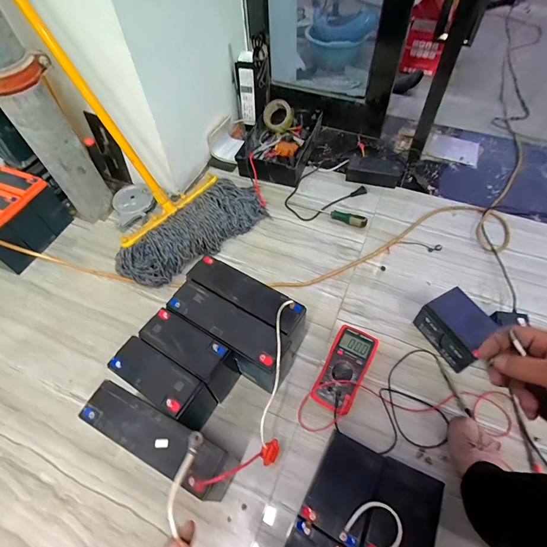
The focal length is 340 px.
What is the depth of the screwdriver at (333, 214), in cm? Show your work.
Edges: (299, 206), (367, 223)
Actual size parallel to the image plane ≈ 21.3 cm
Size in the image = √((367 − 299)² + (223 − 206)²) = 70 px
Distance = focal length × actual size ÷ size in the image = 340 × 21.3 ÷ 70 = 103.5 cm
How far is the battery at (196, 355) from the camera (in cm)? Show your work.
Edges: (152, 317), (234, 385)
Actual size parallel to the image plane ≈ 22.9 cm
Size in the image = √((234 − 152)² + (385 − 317)²) = 107 px
Distance = focal length × actual size ÷ size in the image = 340 × 22.9 ÷ 107 = 72.8 cm
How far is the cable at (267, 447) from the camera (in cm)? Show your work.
Edges: (293, 301), (195, 489)
Actual size parallel to the image plane ≈ 38.9 cm
Size in the image = √((293 − 195)² + (489 − 301)²) = 212 px
Distance = focal length × actual size ÷ size in the image = 340 × 38.9 ÷ 212 = 62.4 cm
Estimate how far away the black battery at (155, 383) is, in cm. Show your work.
Edges: (117, 351), (209, 416)
Actual size parallel to the image plane ≈ 22.8 cm
Size in the image = √((209 − 117)² + (416 − 351)²) = 113 px
Distance = focal length × actual size ÷ size in the image = 340 × 22.8 ÷ 113 = 68.6 cm
